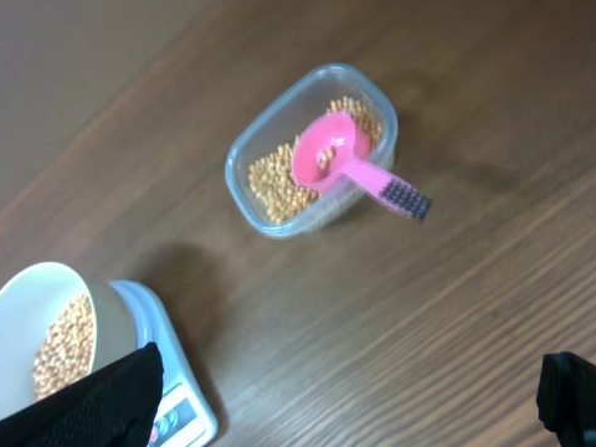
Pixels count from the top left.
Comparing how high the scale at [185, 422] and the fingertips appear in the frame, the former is lower.
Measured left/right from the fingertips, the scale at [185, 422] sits 16.8cm left.
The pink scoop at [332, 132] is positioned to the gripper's left.
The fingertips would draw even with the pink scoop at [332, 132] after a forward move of 30.4cm.
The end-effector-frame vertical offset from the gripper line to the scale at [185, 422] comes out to 26.7cm down.
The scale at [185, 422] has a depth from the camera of 38.9cm.
